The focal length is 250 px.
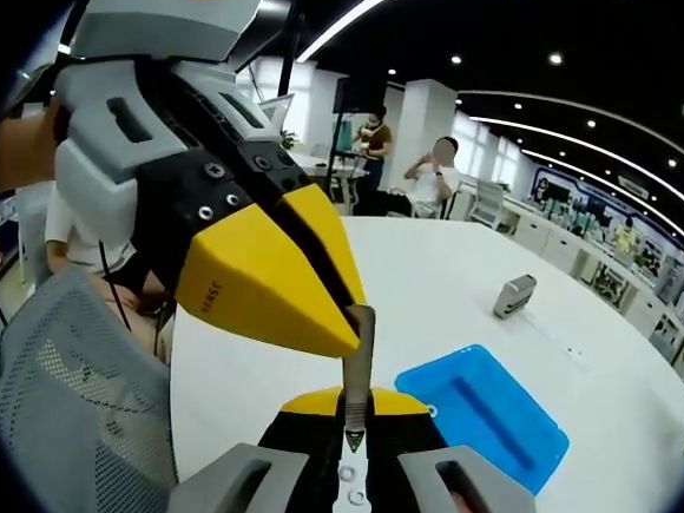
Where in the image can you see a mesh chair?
(67, 414)

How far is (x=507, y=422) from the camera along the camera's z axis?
17.6 cm

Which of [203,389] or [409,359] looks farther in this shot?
[409,359]

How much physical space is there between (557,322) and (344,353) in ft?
1.881

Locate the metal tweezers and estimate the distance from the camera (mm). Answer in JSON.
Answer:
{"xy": [357, 367], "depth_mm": 81}

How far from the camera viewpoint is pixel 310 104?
3.594 m

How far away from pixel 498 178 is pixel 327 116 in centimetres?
414.8

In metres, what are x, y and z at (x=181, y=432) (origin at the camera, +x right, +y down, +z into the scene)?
(-0.147, 0.154, 0.145)

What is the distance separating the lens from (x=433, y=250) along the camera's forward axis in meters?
0.621

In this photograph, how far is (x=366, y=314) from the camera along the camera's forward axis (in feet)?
0.232

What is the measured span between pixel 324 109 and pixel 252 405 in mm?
4376

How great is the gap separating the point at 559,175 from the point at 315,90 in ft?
18.955

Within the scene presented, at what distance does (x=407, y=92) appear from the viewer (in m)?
3.251

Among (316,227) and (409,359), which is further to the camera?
(409,359)

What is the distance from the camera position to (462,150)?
440.3 cm

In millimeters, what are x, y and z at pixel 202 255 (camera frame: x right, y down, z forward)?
(-26, 0, 42)

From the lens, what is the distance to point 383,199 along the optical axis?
7.251 ft

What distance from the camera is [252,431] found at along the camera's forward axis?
0.170 meters

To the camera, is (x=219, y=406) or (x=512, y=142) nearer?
(x=219, y=406)
